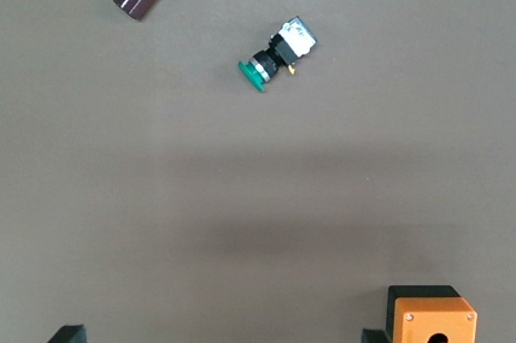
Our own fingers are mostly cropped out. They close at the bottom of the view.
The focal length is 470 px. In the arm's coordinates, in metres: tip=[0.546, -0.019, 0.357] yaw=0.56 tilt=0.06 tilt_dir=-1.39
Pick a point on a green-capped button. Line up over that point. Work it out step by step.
Green-capped button: pixel (276, 54)
Going straight down, the gripper lands at: (252, 167)
Gap right in the picture ≈ 0.027 m
Gap up in the picture ≈ 0.121 m
Picture right, in the arm's axes = (cos(yaw), sin(yaw)) = (cos(0.56), sin(0.56)) = (0.847, 0.531)
Picture up, in the arm's axes = (-sin(yaw), cos(yaw)) = (-0.531, 0.847)
Move = gap right × picture right + gap up × picture up = 0.027 × (0.847, 0.531) + 0.121 × (-0.531, 0.847) = (-0.041, 0.117) m
New position = tip + move = (0.546, -0.019) + (-0.041, 0.117) = (0.505, 0.098) m
Length of the move = √((-0.041)² + 0.117²) = 0.124 m
Already lined up (within 0.02 m)? 0.124 ≥ 0.02, so no
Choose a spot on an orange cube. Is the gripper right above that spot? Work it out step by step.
Orange cube: pixel (432, 330)
Going straight down, the gripper lands at: (252, 167)
Gap right in the picture ≈ 0.190 m
Gap up in the picture ≈ -0.168 m
Picture right, in the arm's axes = (cos(yaw), sin(yaw)) = (cos(0.56), sin(0.56)) = (0.847, 0.531)
Picture up, in the arm's axes = (-sin(yaw), cos(yaw)) = (-0.531, 0.847)
Move = gap right × picture right + gap up × picture up = 0.190 × (0.847, 0.531) + (-0.168) × (-0.531, 0.847) = (0.250, -0.041) m
New position = tip + move = (0.546, -0.019) + (0.250, -0.041) = (0.796, -0.060) m
Length of the move = √(0.250² + (-0.041)²) = 0.253 m
Lined up (within 0.02 m)? 0.253 ≥ 0.02, so no
